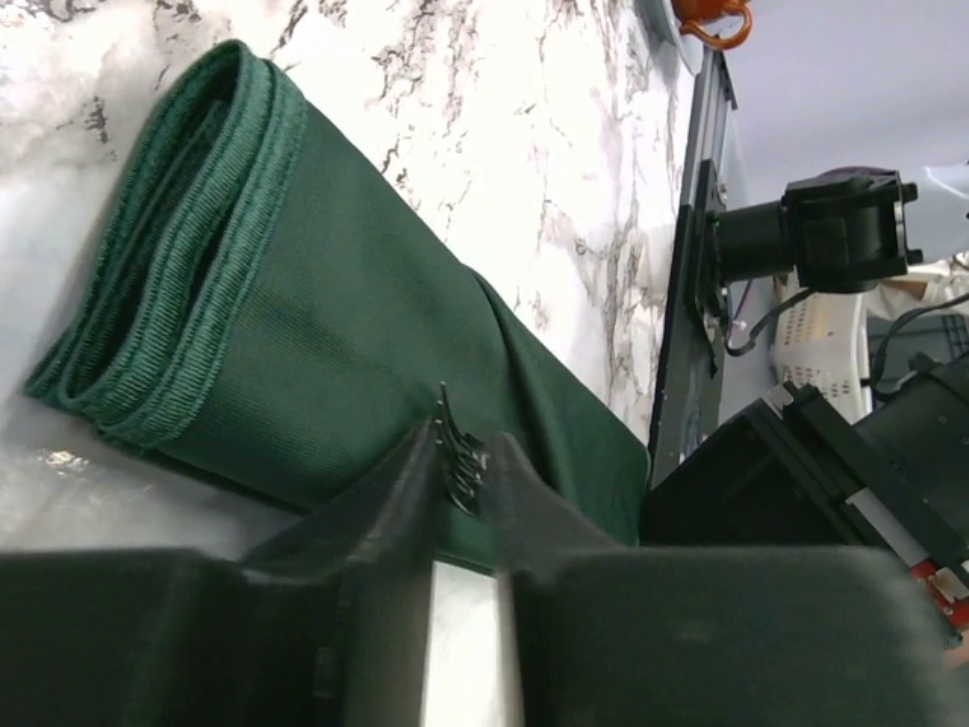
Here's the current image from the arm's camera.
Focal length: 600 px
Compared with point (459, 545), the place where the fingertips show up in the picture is higher.
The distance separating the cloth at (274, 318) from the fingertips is 6.0 centimeters.
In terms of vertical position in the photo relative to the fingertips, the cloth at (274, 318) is further up.
